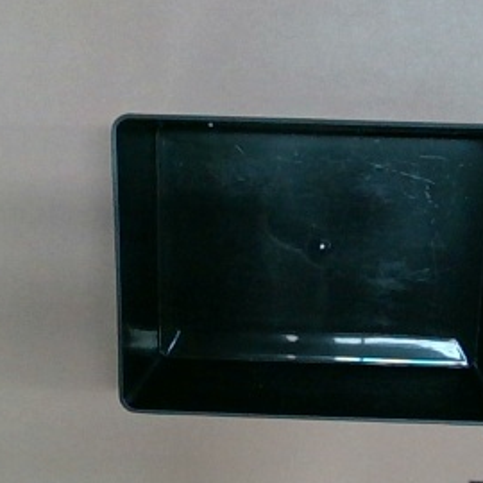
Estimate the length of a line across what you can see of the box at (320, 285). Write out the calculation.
Actual span ≈ 25.1 cm
Edges: (316, 420), (326, 121)
Span in pixels = √((326 − 316)² + (420 − 121)²) = 299 px
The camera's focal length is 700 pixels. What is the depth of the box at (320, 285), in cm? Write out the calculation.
Distance from the camera = focal length × actual span / span in pixels = 700 × 25.1 / 299 = 58.8 cm
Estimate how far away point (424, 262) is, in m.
0.632
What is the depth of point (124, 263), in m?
0.564
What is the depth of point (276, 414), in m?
0.558
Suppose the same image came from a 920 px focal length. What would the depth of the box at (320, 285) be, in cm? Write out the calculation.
Distance from the camera = focal length × actual span / span in pixels = 920 × 25.1 / 299 = 77.2 cm
